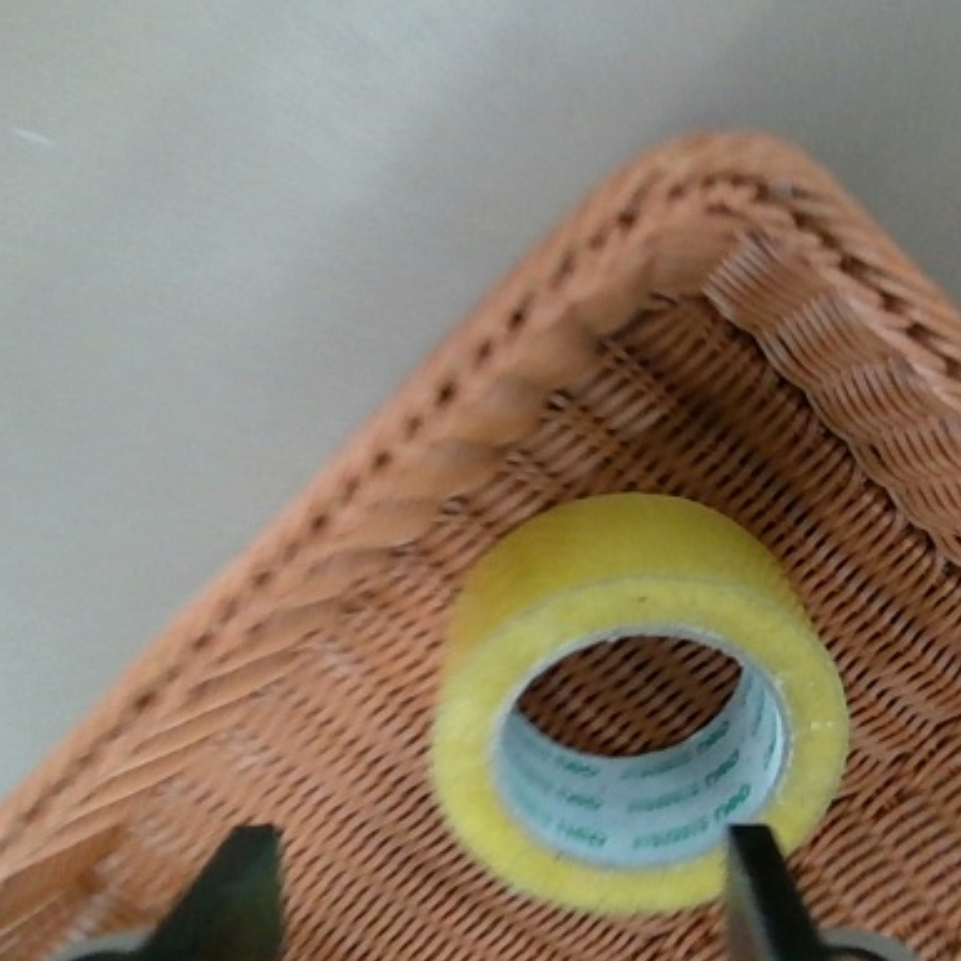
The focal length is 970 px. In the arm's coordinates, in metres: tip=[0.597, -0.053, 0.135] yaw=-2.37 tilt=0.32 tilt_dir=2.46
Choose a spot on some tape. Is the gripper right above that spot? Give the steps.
Tape: at (637, 702)
Where the gripper would land: (507, 623)
Offset right in the picture ≈ 0.038 m
Offset up in the picture ≈ -0.062 m
Picture right, in the arm's axes = (cos(yaw), sin(yaw)) = (cos(-2.37), sin(-2.37)) = (-0.717, -0.697)
Picture up, in the arm's axes = (-sin(yaw), cos(yaw)) = (0.697, -0.717)
Move = offset right × picture right + offset up × picture up = 0.038 × (-0.717, -0.697) + (-0.062) × (0.697, -0.717) = (-0.070, 0.018) m
Goal = tip + move = (0.597, -0.053) + (-0.070, 0.018) = (0.527, -0.035) m
Length of the move = √((-0.070)² + 0.018²) = 0.072 m
Lined up (within 0.02 m)? 0.072 ≥ 0.02, so no
